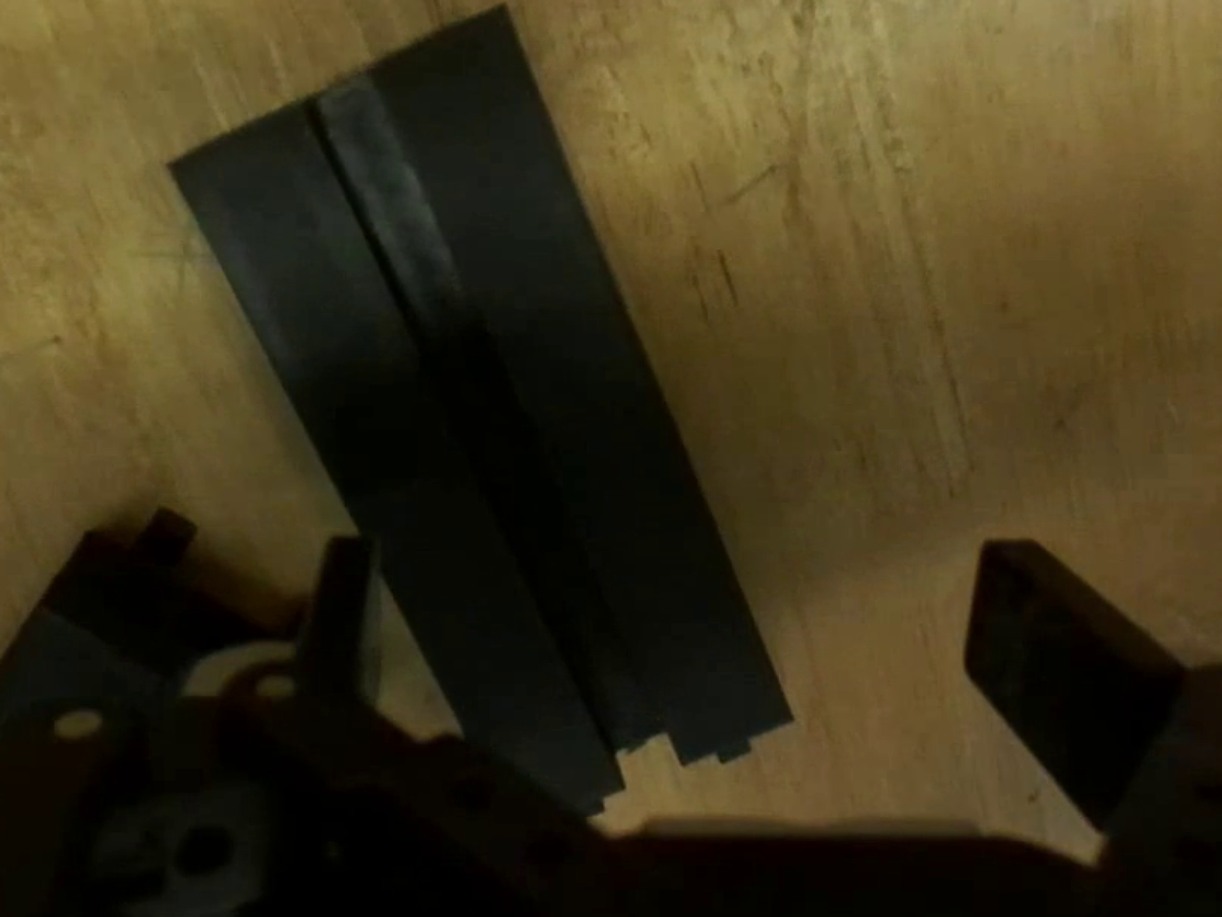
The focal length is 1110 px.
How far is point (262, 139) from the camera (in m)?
0.190
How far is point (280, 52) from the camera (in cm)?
19.7
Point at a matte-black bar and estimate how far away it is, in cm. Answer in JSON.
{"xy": [260, 188], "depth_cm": 19.2}
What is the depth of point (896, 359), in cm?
22.1
